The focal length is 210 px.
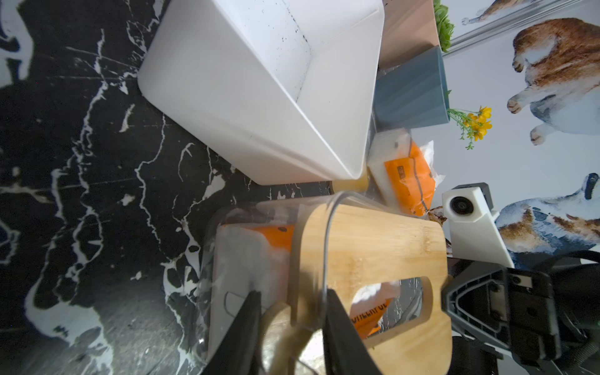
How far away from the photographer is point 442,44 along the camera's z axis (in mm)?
418

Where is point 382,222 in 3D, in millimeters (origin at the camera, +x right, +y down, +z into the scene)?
(55, 23, 130)

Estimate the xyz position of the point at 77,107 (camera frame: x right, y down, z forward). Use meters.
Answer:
(-0.110, -0.036, 0.107)

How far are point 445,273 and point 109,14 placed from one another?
12.38 inches

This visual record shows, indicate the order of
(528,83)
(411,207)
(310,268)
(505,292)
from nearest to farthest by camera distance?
(310,268), (505,292), (411,207), (528,83)

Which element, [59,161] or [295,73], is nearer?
[59,161]

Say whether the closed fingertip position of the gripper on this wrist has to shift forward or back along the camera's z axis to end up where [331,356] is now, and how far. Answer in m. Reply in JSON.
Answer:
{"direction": "back", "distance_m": 0.026}

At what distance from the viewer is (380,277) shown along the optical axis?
0.124 m

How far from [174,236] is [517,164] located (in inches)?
32.55

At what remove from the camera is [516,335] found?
0.647 ft

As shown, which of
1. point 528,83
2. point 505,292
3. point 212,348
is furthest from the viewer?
point 528,83

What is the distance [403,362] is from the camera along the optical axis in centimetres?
14.7

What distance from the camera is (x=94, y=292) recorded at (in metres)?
0.107

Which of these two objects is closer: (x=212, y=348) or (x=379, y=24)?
(x=212, y=348)

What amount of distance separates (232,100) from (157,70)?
40 millimetres

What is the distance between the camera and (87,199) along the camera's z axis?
0.107 m

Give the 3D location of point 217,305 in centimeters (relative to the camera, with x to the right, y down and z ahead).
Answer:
(-4.8, 7.1, 13.1)

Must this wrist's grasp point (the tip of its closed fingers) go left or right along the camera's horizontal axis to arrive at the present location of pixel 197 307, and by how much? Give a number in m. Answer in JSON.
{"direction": "left", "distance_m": 0.066}

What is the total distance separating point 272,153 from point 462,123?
0.491m

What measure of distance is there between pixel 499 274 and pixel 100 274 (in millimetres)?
333

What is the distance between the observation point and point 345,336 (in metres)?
0.069

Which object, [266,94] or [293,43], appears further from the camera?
[293,43]

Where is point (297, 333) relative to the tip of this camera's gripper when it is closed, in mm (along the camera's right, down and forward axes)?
(2, 3, -16)

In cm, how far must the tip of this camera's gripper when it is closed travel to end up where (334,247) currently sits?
3.0

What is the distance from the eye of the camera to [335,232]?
0.323ft

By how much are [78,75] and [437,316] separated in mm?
296

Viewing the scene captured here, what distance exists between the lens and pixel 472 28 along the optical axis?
636 millimetres
